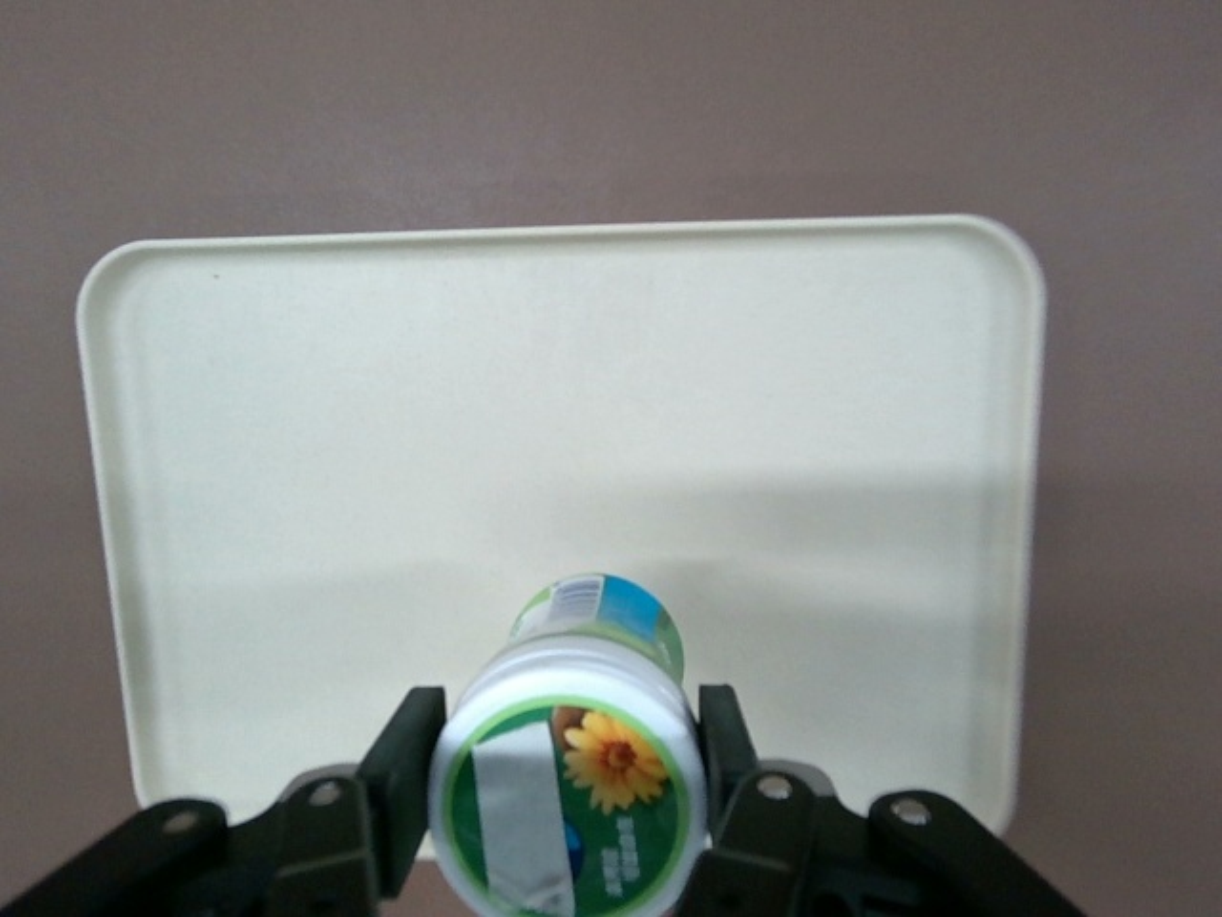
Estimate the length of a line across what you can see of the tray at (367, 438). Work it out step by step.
True span: about 38.6 cm
Edges: (101, 511), (1029, 523)
Span in the image = sqrt((1029 - 101)^2 + (523 - 511)^2) = 928 px
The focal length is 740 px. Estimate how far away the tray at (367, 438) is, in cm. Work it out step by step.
Distance from the camera = focal length * true span / span in the image = 740 * 38.6 / 928 = 30.8 cm
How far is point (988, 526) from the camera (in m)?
0.298
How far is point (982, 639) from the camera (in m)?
0.304
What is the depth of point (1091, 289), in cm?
28.5
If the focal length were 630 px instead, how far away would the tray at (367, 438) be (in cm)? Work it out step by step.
Distance from the camera = focal length * true span / span in the image = 630 * 38.6 / 928 = 26.2 cm
